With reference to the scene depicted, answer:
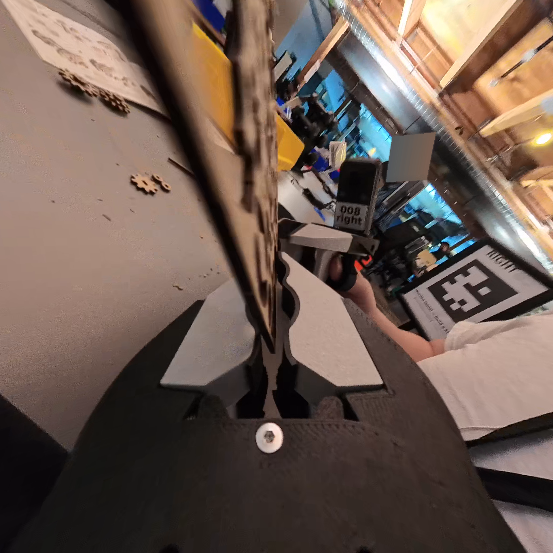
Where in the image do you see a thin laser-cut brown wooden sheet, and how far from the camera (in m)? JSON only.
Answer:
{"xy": [239, 167], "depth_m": 0.054}

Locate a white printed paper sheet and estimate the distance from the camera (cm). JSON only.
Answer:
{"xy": [77, 51], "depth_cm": 27.0}

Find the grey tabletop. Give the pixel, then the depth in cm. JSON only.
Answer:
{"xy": [90, 254], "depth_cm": 13.8}

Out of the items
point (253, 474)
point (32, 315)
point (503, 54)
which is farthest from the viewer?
point (503, 54)

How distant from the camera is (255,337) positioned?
0.258 ft

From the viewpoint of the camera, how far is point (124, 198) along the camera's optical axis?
186 mm

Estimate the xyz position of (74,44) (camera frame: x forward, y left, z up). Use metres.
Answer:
(0.273, 0.238, 0.273)

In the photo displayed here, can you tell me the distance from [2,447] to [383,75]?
6929mm

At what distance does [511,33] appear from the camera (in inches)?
121.80

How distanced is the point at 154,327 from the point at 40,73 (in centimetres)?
25.8

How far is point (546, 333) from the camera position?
23.0cm

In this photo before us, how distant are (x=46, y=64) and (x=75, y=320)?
0.271 metres

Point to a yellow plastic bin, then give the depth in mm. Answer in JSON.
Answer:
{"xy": [215, 90], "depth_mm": 437}

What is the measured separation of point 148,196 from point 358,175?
21.7 centimetres

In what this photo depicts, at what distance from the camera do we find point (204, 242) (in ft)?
0.738

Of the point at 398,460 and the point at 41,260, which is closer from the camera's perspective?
the point at 398,460

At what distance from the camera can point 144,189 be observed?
209mm

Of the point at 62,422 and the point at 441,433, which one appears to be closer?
the point at 441,433

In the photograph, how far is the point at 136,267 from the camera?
15.5cm

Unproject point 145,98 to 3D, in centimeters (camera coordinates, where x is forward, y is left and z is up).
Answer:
(31.3, 17.7, 24.0)

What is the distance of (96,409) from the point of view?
0.196 feet
